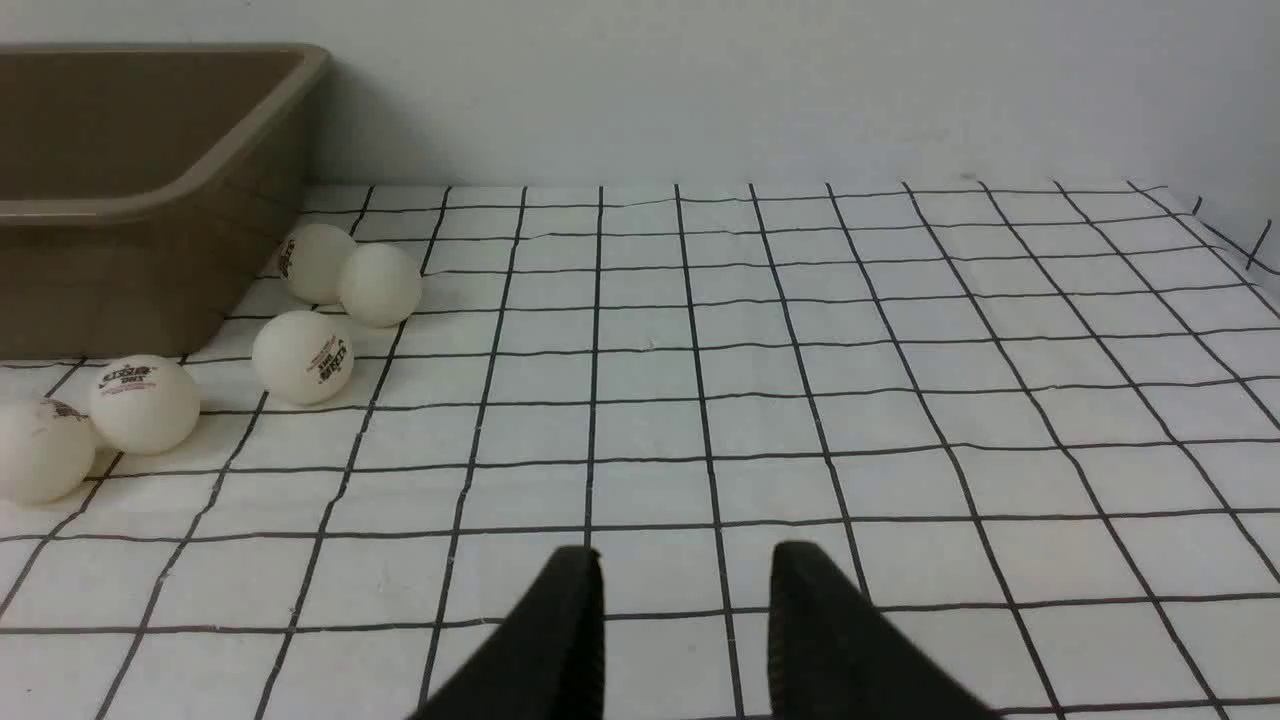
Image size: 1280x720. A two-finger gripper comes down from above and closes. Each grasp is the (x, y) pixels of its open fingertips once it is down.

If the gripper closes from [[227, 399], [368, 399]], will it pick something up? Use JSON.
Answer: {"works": false, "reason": "blocked"}

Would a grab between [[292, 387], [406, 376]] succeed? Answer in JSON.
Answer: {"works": false, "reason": "finger_hits_object"}

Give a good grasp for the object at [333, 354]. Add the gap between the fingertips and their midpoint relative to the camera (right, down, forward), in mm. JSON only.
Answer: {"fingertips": [[281, 413], [358, 356]], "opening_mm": 46, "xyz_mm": [-146, 3, 393]}

